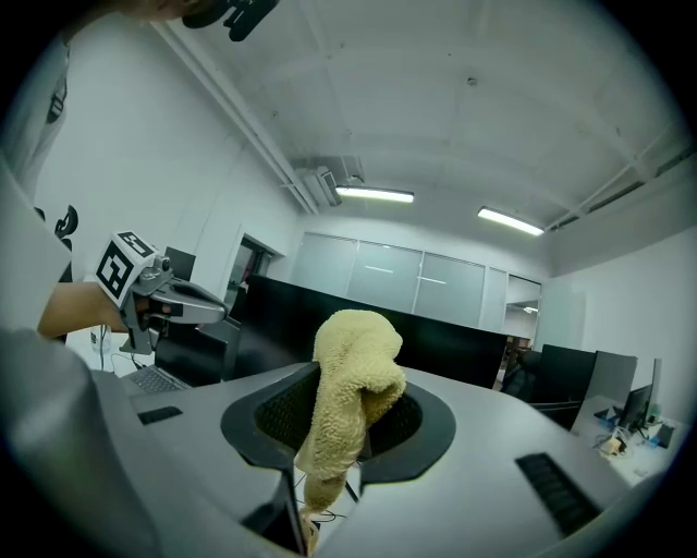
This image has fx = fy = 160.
- more distant of the monitor at (x=459, y=342) / the cloth at (x=350, y=403): the monitor
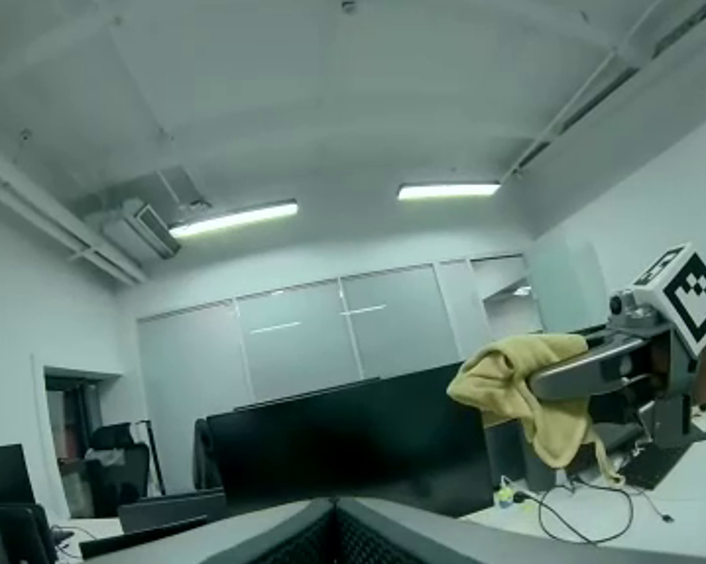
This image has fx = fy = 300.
- more distant of the monitor at (x=331, y=445) / the cloth at (x=522, y=395): the monitor
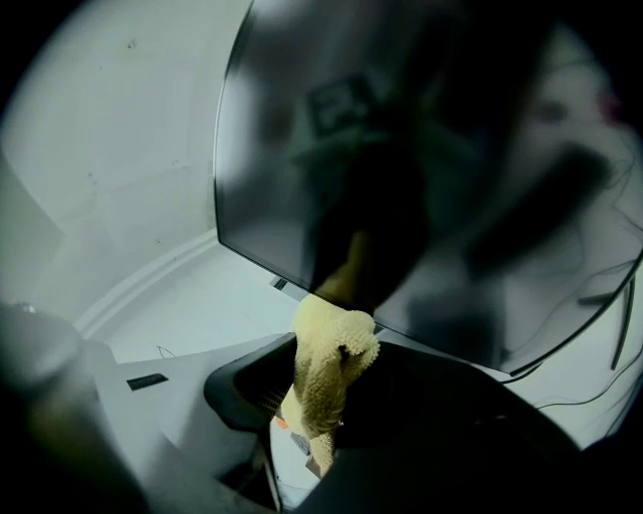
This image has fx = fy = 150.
- more distant of the spot at pixel (x=232, y=312) / the spot at pixel (x=271, y=286): the spot at pixel (x=271, y=286)
